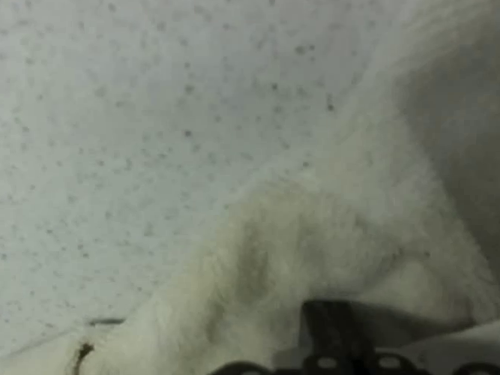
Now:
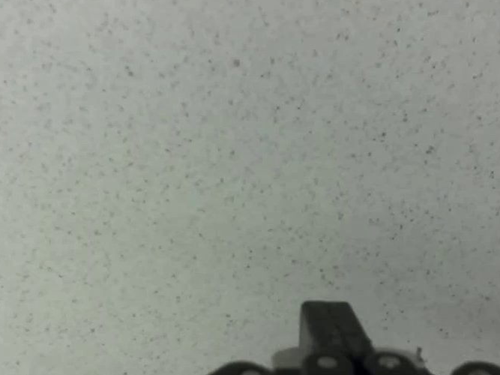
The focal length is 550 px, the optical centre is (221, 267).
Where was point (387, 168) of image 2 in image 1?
out of view
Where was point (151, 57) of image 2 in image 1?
out of view
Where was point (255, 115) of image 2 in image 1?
out of view
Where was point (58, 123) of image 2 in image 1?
out of view
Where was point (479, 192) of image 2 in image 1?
out of view
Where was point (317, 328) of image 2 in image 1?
on the gripper
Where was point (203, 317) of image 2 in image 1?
out of view
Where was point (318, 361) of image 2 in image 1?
on the gripper
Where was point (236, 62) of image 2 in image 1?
out of view
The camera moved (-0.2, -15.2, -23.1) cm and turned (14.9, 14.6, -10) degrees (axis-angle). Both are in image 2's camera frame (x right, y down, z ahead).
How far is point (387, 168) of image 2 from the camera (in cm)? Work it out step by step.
Same point in image 1: out of view, so can't triangulate
Depth by eye ≈ 27.1 cm
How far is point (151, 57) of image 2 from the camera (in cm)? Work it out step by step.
Same point in image 1: out of view, so can't triangulate
Depth by eye ≈ 25.2 cm
